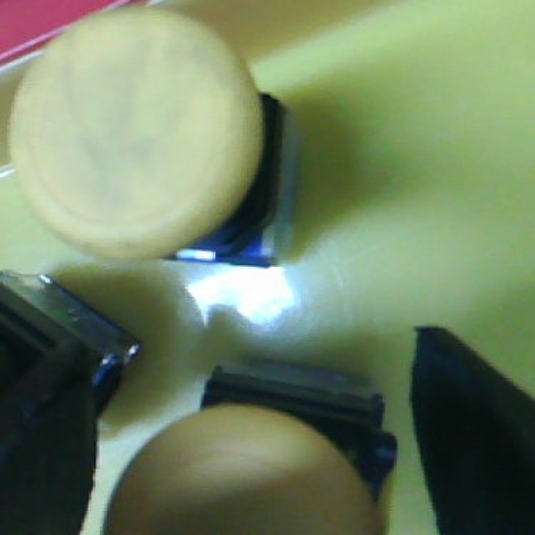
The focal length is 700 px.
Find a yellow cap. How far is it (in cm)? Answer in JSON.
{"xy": [139, 114], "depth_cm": 9.8}
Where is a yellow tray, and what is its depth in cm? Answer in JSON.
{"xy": [481, 42], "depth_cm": 17.1}
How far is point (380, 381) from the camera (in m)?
0.165
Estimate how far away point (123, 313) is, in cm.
17.8
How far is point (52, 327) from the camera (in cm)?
14.8
